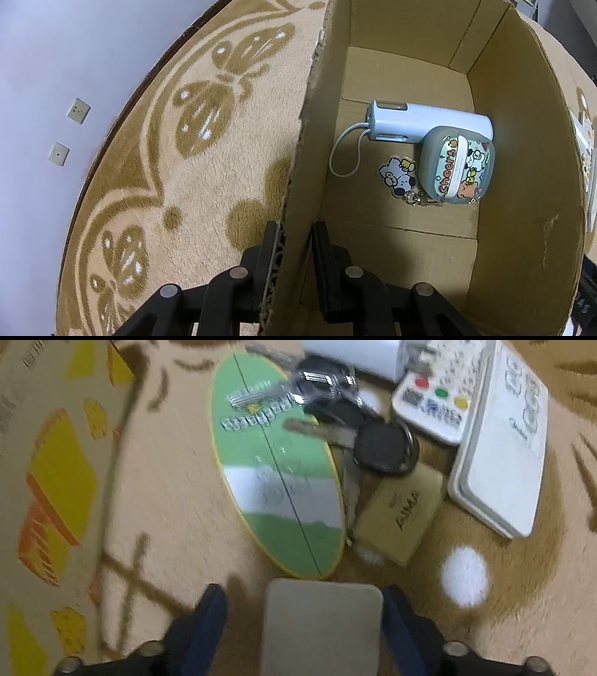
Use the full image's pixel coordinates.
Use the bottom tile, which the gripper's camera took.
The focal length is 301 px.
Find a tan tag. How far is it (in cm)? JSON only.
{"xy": [404, 511], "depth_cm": 13.3}
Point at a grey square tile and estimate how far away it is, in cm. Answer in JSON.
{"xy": [321, 645], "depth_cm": 10.5}
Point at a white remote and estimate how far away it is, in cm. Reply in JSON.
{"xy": [452, 370], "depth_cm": 13.7}
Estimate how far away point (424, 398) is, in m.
0.134
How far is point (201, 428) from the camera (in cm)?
16.4
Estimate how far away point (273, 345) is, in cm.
17.6
